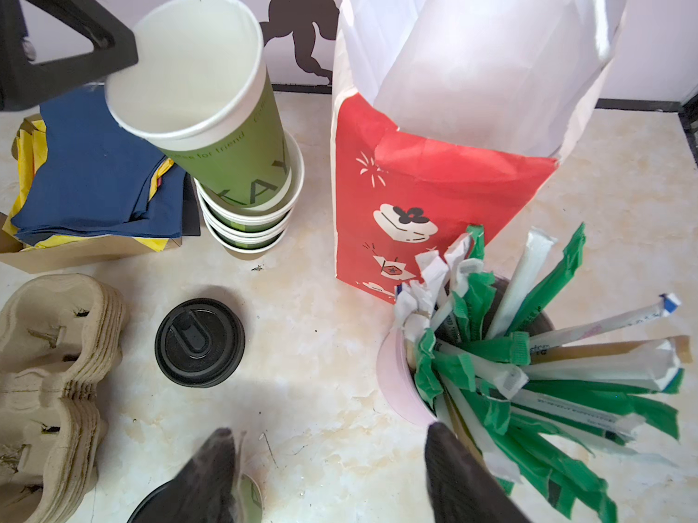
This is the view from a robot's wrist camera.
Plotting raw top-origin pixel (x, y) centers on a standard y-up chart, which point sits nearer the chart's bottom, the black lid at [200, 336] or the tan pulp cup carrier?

The black lid.

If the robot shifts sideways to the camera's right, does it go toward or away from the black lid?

Away from.

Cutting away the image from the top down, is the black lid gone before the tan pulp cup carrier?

Yes.

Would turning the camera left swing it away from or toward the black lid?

Toward.

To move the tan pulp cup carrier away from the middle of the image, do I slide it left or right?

Left.

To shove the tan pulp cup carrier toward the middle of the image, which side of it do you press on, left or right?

Left.

